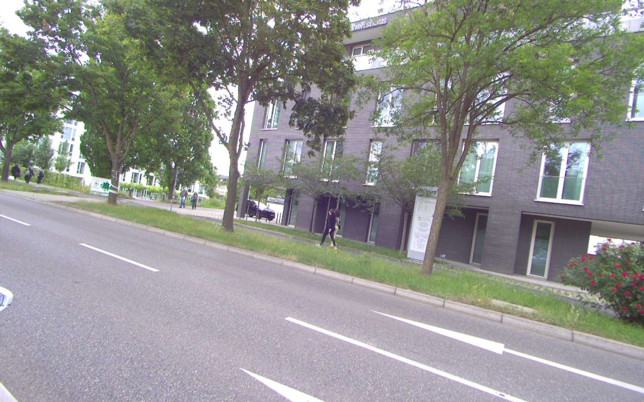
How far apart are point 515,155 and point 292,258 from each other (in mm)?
12417

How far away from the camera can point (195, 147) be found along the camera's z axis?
35.7m

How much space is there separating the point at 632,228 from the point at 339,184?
14.0 m

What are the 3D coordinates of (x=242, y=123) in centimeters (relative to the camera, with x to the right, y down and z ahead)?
(-327, -335, 1338)

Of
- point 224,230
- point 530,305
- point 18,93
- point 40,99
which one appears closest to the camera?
point 530,305

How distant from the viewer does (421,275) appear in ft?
28.4

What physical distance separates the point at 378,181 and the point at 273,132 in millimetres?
11878

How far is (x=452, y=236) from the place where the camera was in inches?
714

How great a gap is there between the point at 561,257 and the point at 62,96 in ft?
89.0

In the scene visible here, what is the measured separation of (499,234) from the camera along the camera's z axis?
51.0ft

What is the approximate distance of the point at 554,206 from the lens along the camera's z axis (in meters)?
14.4

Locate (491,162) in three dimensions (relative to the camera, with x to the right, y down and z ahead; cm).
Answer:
(838, -230, 1654)

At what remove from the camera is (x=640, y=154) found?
13.0m

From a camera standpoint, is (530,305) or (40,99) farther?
(40,99)

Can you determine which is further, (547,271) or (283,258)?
(547,271)

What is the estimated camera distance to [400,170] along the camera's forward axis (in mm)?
15349

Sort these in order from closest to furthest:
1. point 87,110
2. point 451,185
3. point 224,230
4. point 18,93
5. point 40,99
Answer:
point 451,185 → point 224,230 → point 18,93 → point 40,99 → point 87,110

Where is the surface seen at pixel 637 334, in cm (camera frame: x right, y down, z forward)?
(520, 199, 548)

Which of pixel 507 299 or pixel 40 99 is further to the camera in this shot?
pixel 40 99

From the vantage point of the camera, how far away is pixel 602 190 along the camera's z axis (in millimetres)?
13546

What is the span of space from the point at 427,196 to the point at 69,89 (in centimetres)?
1848

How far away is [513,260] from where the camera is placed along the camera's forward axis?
1515 cm

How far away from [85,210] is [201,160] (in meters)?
22.7
